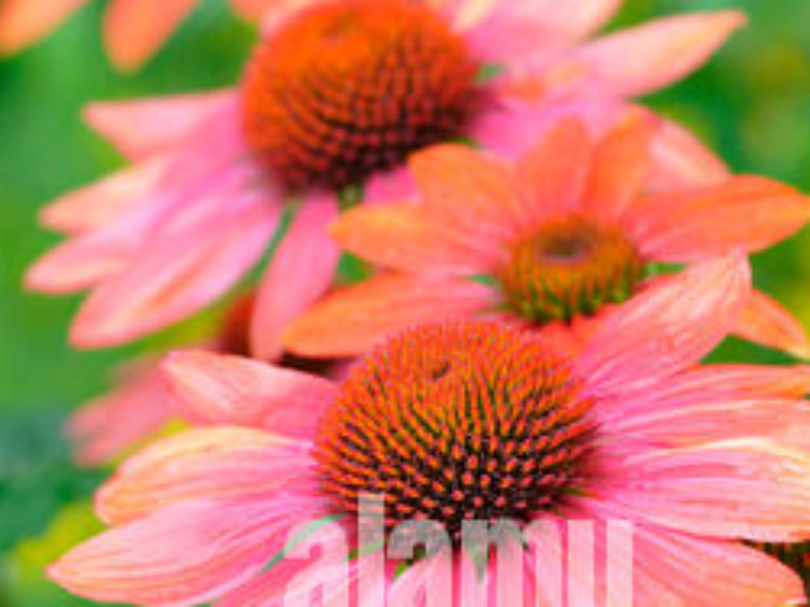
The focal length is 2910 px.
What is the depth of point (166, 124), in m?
0.49
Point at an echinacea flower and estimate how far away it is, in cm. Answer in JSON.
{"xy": [459, 485], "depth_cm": 36.0}
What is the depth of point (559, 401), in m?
0.36
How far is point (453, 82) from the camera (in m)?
0.46
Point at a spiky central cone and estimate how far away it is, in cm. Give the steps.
Position in the image: (456, 427)
Opposite edges: (321, 440), (588, 418)
Apparent size = √((588 - 321)² + (440 - 418)²) = 268 px
Physical size ≈ 3.3 cm
Distance from the camera = focal length · physical size / apparent size = 2910 · 3.3 / 268 = 35.8 cm
